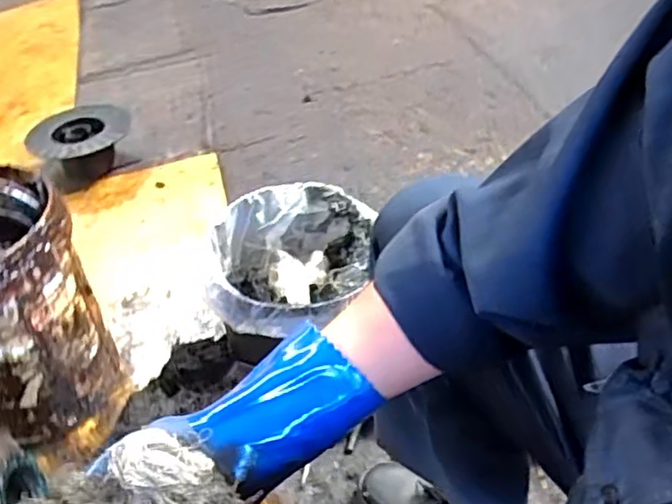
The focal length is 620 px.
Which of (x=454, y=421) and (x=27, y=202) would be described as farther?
(x=27, y=202)

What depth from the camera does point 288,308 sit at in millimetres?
856

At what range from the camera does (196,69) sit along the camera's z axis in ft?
6.223

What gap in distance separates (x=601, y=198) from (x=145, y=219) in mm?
1117

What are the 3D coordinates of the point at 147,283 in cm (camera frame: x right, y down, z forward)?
(-35.9, 6.2, 113.6)

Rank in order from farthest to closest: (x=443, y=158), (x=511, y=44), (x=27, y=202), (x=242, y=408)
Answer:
(x=511, y=44)
(x=443, y=158)
(x=27, y=202)
(x=242, y=408)

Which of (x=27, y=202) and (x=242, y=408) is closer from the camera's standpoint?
(x=242, y=408)

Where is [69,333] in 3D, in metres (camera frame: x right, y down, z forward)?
(-0.378, 0.115, 0.829)

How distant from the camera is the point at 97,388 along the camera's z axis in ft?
2.979

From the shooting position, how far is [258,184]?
4.682ft

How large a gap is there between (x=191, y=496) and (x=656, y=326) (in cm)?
27.6

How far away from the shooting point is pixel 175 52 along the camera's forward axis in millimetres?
2037

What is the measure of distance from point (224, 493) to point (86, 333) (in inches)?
23.67

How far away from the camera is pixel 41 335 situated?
781 millimetres

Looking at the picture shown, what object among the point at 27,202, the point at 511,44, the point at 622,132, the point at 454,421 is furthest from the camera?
the point at 511,44

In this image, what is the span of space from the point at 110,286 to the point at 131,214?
0.820 ft

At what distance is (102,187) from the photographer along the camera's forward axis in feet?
4.628

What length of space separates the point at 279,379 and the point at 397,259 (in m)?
0.108

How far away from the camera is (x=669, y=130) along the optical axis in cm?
27.9

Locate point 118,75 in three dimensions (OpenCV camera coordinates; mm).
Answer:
(-672, -526, 1919)

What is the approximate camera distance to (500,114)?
1.552 m

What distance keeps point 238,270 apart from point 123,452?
2.209ft
